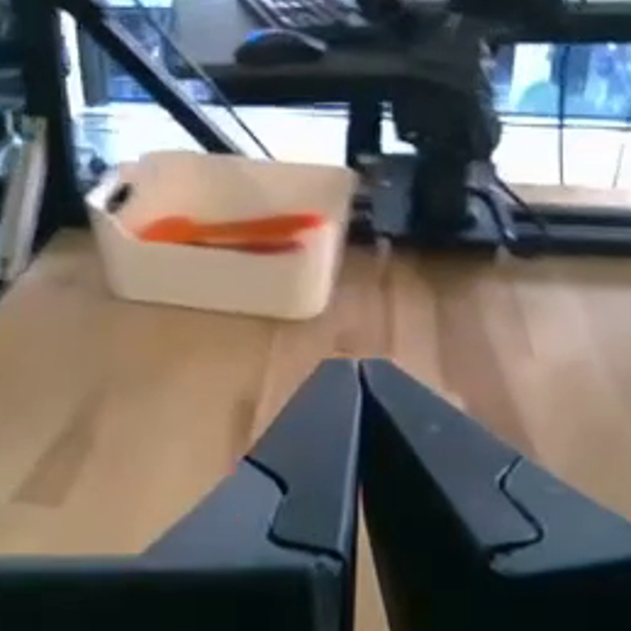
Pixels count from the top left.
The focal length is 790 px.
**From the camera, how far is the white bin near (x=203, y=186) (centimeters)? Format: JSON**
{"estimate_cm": 70.3}

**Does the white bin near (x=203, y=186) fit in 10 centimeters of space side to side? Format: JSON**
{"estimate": false}

